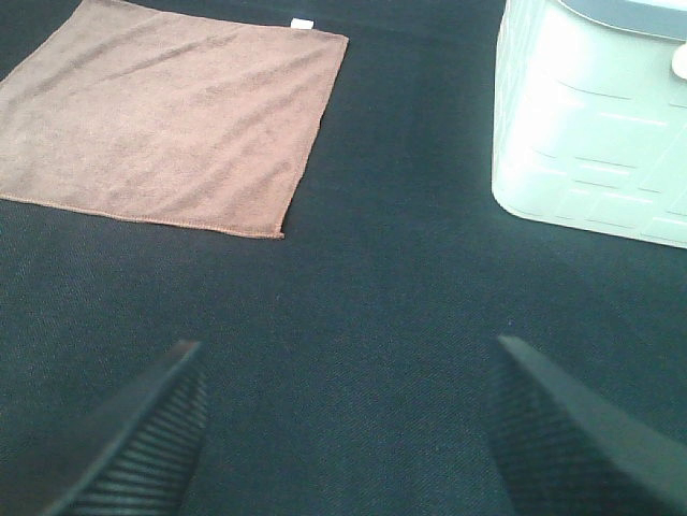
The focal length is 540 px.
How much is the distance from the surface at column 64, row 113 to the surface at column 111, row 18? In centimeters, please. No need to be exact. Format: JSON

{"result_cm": 16}

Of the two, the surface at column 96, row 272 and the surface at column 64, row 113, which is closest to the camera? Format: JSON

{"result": "surface at column 96, row 272"}

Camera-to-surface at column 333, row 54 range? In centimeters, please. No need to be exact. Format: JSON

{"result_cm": 60}

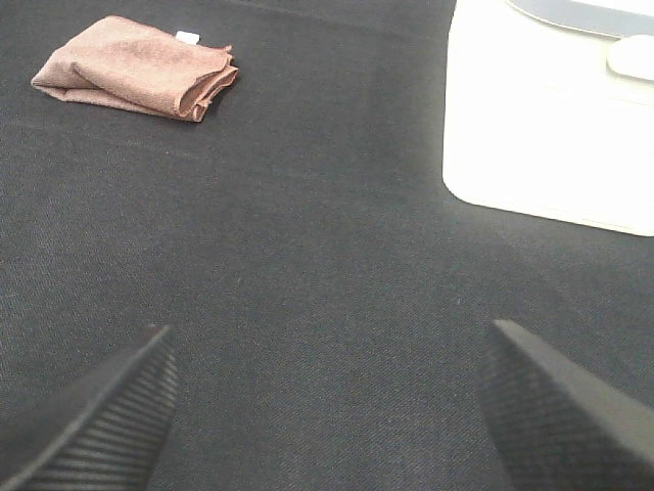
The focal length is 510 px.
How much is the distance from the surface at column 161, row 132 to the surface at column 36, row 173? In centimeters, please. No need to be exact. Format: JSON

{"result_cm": 11}

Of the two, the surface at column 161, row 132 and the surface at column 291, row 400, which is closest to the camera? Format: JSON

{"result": "surface at column 291, row 400"}

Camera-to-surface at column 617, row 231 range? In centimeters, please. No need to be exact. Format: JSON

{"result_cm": 47}

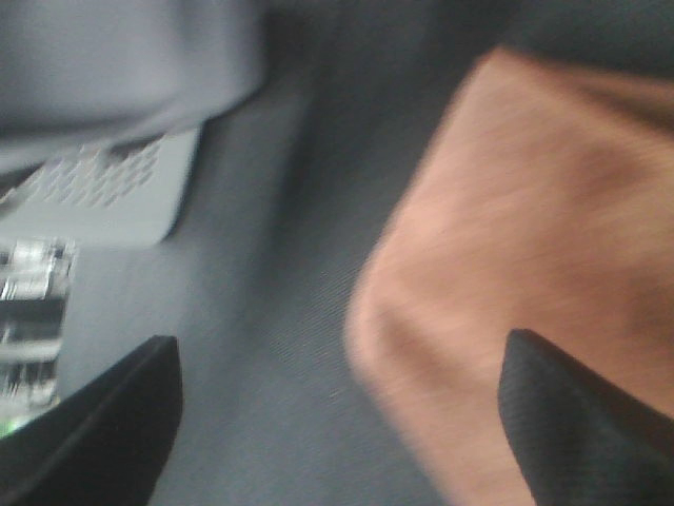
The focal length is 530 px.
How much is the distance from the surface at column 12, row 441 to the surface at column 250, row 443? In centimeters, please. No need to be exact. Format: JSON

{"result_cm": 25}

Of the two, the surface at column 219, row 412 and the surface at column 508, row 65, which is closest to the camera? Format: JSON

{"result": "surface at column 508, row 65"}

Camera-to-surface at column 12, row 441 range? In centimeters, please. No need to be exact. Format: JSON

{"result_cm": 8}

